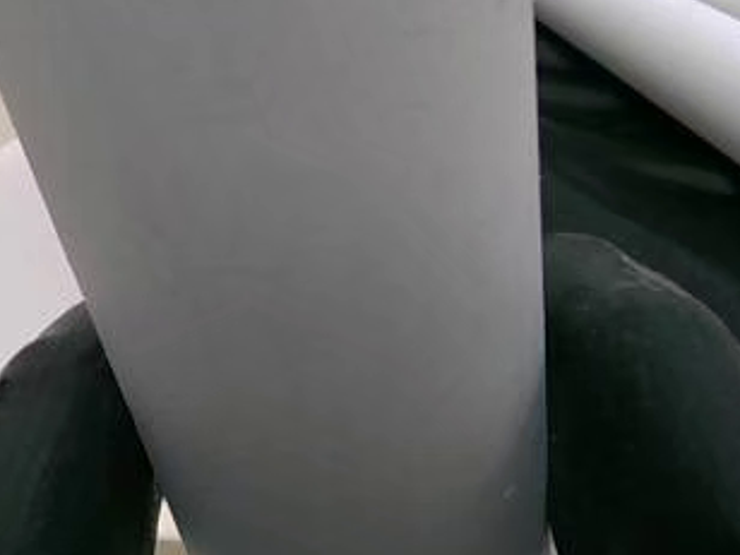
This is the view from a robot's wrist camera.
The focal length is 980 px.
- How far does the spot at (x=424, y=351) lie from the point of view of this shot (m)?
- approx. 0.064 meters
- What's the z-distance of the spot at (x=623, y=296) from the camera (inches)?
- approx. 3.0 inches
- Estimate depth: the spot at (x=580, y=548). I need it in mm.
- approx. 74 millimeters
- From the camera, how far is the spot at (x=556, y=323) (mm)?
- approx. 77 millimeters
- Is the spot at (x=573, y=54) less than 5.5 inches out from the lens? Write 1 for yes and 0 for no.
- 0
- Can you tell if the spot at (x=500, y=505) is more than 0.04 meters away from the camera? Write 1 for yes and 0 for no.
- 1
